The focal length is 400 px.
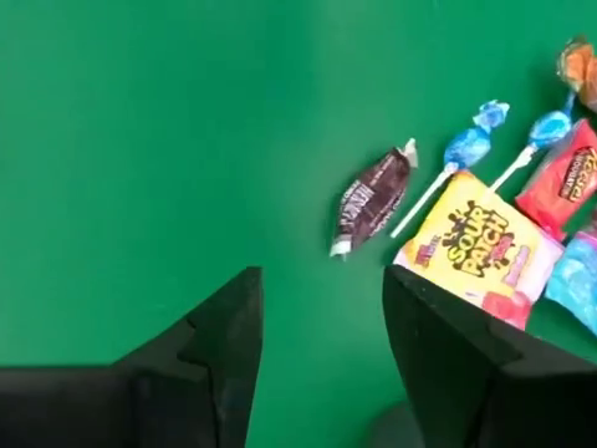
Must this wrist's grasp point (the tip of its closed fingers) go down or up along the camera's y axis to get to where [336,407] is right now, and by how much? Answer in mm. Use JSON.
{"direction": "down", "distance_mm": 85}

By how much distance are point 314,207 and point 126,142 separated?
0.108m

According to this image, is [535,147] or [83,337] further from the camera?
[535,147]

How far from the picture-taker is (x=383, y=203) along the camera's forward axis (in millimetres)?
216

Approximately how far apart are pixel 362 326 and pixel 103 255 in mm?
148

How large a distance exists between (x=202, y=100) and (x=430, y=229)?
0.145 metres

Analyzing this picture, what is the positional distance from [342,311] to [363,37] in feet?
0.517

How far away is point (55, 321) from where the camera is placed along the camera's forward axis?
20.9 cm

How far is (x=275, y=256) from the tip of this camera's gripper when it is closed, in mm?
118

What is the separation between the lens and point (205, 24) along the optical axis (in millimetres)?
223

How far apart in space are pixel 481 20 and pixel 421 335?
0.762 ft

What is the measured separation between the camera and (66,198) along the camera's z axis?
8.29 inches

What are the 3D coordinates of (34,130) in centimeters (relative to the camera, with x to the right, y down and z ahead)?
(-14.0, -5.0, 20.9)

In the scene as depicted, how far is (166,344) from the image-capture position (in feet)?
0.211

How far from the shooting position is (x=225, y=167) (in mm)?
223

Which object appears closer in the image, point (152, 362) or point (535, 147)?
point (152, 362)

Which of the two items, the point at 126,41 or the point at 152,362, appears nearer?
the point at 152,362

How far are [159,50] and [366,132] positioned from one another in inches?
4.86

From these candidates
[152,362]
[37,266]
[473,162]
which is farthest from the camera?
[473,162]

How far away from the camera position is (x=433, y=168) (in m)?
0.240

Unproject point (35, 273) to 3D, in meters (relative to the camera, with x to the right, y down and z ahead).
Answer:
(-0.139, 0.026, 0.208)

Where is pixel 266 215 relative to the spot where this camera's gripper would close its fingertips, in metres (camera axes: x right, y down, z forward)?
(-0.024, -0.023, 0.116)

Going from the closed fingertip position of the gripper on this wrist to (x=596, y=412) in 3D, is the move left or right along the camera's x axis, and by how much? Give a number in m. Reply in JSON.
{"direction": "right", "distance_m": 0.026}

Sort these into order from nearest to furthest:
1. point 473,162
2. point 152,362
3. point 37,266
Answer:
point 152,362, point 37,266, point 473,162

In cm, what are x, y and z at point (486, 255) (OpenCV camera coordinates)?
(10.5, 1.8, 22.9)

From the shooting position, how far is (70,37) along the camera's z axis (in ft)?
0.696

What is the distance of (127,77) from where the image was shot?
0.216 meters
